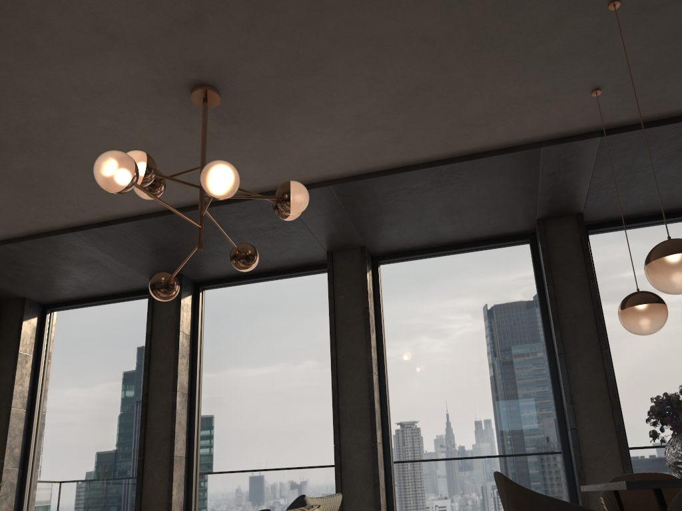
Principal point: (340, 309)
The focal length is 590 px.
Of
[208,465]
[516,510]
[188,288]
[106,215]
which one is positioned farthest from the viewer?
[188,288]

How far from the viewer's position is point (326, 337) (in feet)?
18.6

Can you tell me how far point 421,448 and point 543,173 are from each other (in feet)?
8.14

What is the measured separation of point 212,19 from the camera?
2.94m

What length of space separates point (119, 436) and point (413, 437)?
2992mm

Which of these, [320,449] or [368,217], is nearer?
[368,217]

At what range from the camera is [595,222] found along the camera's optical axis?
206 inches

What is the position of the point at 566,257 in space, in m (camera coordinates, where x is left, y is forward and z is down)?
(-1.91, 4.99, -0.44)

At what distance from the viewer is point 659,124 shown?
12.7 ft

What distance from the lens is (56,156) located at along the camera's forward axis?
4.00m

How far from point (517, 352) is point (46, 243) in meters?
4.24

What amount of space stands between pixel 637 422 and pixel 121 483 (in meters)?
4.74

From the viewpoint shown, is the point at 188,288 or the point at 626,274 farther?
the point at 188,288

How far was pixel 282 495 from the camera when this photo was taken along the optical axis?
17.5 ft

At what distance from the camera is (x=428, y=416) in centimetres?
518

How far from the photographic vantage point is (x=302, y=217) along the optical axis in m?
4.90

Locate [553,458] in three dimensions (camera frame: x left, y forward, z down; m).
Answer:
(-1.74, 4.81, 1.22)

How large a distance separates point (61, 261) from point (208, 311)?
1459mm

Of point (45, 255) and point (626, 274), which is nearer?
point (626, 274)

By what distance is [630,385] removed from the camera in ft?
15.8

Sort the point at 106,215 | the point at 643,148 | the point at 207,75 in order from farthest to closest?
the point at 106,215 → the point at 643,148 → the point at 207,75

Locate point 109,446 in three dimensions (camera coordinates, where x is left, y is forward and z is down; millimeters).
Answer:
(2344, 5957, 1393)

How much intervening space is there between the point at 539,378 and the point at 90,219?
13.1ft
